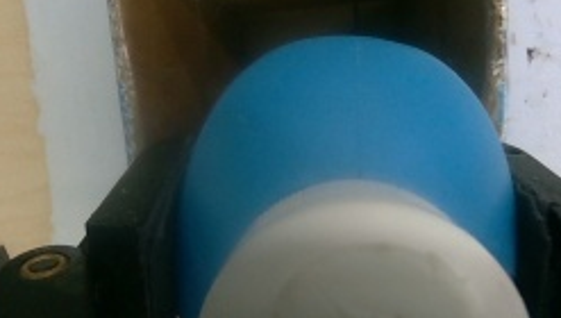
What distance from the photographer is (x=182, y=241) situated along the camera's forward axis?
0.085 metres

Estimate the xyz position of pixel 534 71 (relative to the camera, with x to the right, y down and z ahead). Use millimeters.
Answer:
(147, -51, 283)

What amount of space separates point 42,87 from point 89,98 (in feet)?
0.114

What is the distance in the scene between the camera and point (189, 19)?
0.188 metres

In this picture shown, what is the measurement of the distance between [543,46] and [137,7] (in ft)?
0.781

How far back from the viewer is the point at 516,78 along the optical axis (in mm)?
284

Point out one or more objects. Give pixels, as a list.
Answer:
- blue bottle (344, 137)

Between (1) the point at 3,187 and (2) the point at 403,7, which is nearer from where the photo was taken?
(2) the point at 403,7

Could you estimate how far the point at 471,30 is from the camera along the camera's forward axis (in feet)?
0.456

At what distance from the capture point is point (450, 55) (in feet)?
0.542

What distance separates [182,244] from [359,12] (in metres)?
0.229

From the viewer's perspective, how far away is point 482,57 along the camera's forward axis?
130 millimetres

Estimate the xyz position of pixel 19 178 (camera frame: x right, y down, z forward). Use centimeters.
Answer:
(-18.1, 1.3, 34.2)

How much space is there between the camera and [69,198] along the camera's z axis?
0.331 m

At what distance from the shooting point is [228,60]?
24.3 centimetres

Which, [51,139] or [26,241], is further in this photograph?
[26,241]

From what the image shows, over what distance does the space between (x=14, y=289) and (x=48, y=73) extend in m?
0.289

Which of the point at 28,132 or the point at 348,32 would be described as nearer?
the point at 348,32
